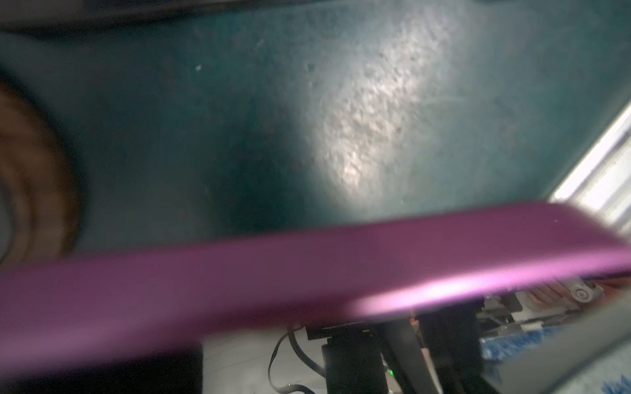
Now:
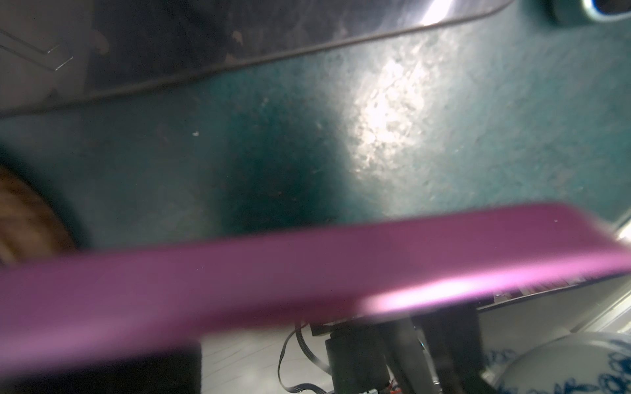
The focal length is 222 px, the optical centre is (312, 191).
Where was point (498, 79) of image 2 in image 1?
[453, 38]
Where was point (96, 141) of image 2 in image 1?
[104, 68]
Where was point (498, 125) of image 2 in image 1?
[456, 79]
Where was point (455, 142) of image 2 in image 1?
[422, 92]
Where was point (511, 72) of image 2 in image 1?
[463, 32]
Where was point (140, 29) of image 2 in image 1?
out of view
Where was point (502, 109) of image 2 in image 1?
[458, 65]
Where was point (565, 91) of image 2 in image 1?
[506, 53]
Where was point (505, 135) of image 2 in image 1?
[462, 88]
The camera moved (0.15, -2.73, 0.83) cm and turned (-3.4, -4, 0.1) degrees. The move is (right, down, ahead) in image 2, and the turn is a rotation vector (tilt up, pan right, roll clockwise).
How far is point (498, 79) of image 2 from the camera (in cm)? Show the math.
In image 1: (453, 38)
Lens distortion: small, but non-square pixels can throw off triangulation
Depth by eye ≈ 7.0 cm
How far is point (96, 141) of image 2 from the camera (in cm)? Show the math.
In image 1: (104, 68)
Lens distortion: small, but non-square pixels can throw off triangulation
Depth by eye ≈ 6.4 cm
